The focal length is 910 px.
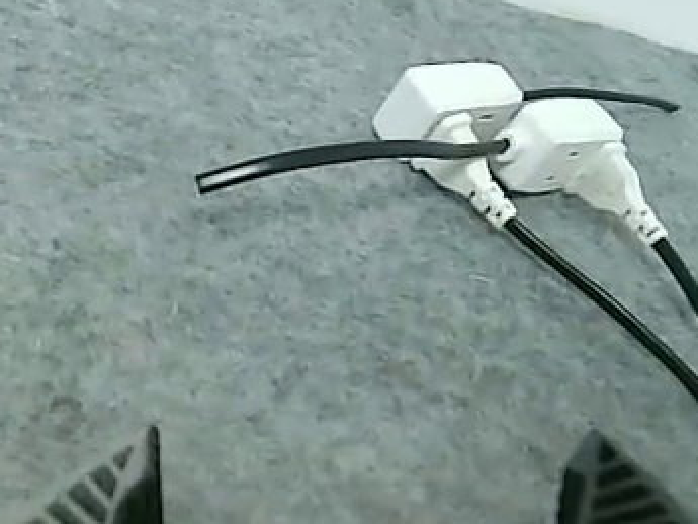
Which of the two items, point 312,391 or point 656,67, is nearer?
point 312,391

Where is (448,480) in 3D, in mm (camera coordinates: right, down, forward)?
(26, 57, 240)

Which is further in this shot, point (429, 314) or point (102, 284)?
point (429, 314)

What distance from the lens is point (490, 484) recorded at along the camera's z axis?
24.5cm

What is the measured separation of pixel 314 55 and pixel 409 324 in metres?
0.140

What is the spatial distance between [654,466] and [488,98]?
0.136 meters

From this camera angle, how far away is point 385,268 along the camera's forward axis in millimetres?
291

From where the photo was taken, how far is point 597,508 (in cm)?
11.5

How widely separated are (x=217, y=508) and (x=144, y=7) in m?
0.212

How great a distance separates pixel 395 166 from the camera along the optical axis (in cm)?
33.3

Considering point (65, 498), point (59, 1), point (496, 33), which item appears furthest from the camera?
point (496, 33)

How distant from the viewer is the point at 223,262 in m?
0.262

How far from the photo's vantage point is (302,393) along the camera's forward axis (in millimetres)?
240

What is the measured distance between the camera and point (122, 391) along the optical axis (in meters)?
0.216

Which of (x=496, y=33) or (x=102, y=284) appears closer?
(x=102, y=284)

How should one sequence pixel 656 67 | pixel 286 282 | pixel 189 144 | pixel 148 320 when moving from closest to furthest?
pixel 148 320 < pixel 286 282 < pixel 189 144 < pixel 656 67

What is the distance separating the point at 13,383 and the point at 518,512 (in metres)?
0.133

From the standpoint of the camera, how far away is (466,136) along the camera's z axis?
12.62 inches

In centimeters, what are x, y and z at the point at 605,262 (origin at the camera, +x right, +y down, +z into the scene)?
(9.3, 0.0, 34.3)

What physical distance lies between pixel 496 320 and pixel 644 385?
0.052 meters

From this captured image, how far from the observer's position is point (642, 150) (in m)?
0.421

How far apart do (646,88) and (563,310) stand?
20.2cm

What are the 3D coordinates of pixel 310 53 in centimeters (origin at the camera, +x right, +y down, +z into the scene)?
(-1.6, -8.3, 36.7)
